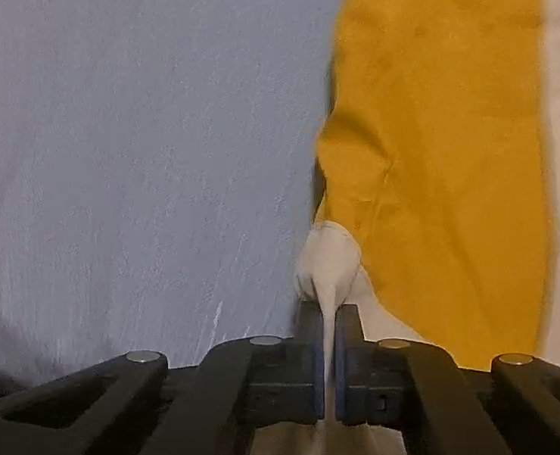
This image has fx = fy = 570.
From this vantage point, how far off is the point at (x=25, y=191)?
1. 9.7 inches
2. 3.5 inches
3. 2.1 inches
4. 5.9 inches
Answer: 1
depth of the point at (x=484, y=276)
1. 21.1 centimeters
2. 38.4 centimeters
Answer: 1
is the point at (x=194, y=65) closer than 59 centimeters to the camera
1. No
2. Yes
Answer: 2
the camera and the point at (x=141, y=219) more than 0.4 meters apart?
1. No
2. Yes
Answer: 1
